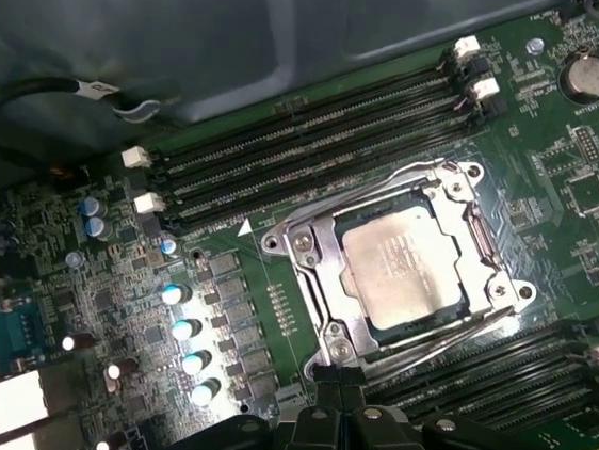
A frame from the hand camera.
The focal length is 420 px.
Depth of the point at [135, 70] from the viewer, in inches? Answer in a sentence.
From the viewpoint of this photo, the point at [135, 70] is 6.1 inches away.

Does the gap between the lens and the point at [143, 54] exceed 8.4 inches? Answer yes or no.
No

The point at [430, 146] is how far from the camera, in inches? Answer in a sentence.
The camera sees the point at [430, 146] at a depth of 7.4 inches.

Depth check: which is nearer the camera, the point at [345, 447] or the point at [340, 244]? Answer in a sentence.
From the camera's viewpoint, the closer of the point at [345, 447] and the point at [340, 244] is the point at [345, 447].

